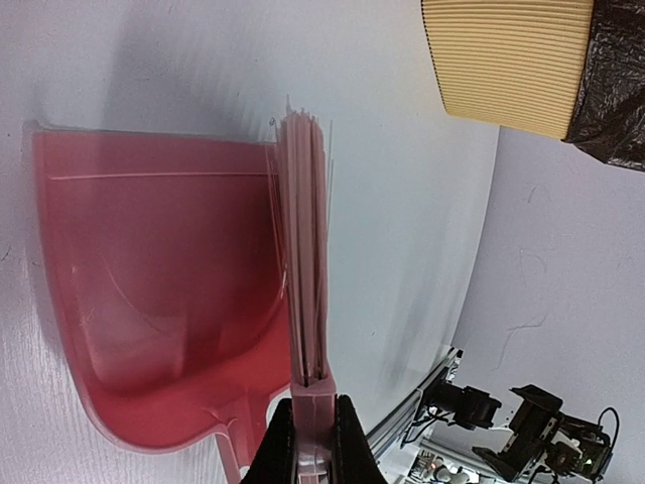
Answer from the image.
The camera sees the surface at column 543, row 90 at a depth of 0.26 meters.
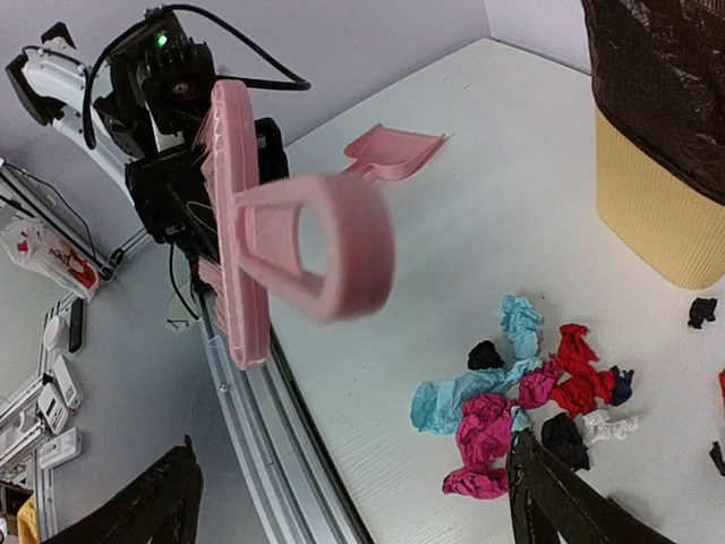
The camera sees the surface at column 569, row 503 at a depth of 0.06 meters.
